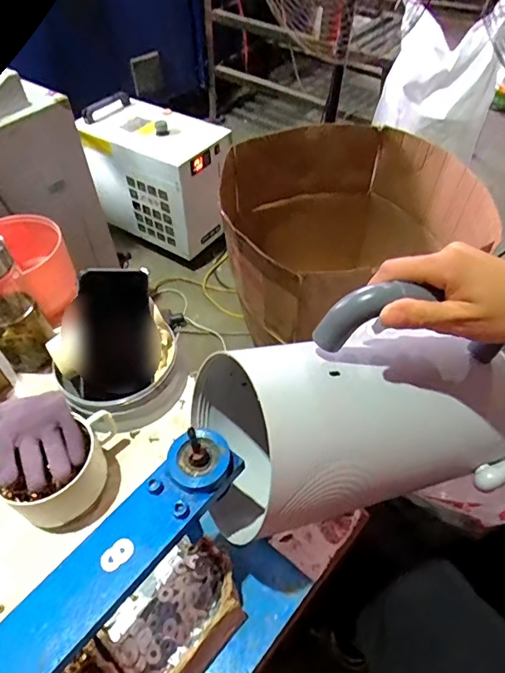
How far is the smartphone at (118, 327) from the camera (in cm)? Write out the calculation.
Edge pixels: (116, 269), (122, 398)
True size across the view ~ 16.1 cm
Size in the image = sqrt((122 - 116)**2 + (398 - 269)**2) = 129 px
Focal length ~ 470 px
Distance from the camera = focal length * true size / size in the image = 470 * 16.1 / 129 = 58.7 cm
